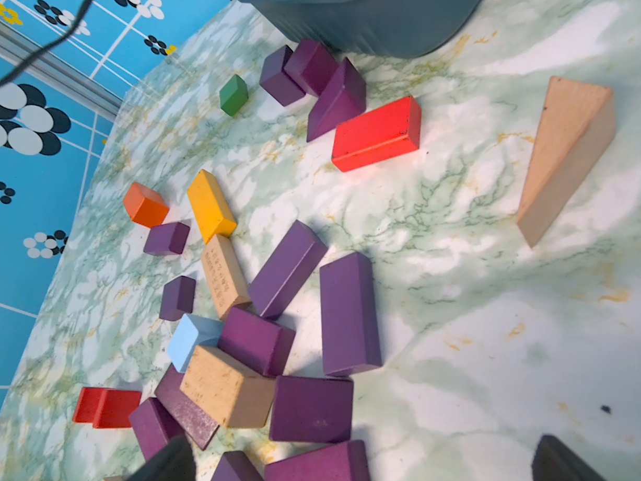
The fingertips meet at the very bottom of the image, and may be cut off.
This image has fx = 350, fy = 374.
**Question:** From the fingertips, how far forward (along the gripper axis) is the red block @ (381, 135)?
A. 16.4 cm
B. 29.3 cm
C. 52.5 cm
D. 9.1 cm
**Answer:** A

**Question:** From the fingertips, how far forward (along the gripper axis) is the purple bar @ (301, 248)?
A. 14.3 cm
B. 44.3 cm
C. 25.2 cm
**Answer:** A

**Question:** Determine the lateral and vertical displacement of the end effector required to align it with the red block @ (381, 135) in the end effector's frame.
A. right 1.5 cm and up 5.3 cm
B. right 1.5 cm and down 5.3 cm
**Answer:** A

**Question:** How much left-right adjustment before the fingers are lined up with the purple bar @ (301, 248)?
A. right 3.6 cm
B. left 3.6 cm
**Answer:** B

